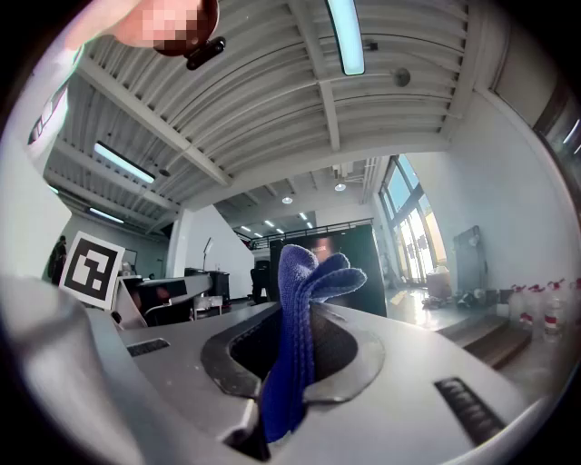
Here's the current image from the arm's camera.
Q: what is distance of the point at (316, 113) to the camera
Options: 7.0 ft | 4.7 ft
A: 4.7 ft
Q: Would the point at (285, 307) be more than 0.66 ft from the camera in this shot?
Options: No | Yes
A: No
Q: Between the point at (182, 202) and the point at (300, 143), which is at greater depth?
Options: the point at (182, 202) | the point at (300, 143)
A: the point at (182, 202)
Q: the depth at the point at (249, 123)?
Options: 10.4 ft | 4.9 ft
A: 4.9 ft
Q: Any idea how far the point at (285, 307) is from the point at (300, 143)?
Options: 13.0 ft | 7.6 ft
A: 7.6 ft
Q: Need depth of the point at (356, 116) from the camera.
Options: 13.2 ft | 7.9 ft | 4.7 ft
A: 4.7 ft
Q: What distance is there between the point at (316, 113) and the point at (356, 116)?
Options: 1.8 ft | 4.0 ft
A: 1.8 ft
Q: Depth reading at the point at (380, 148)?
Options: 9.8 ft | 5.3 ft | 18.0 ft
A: 5.3 ft
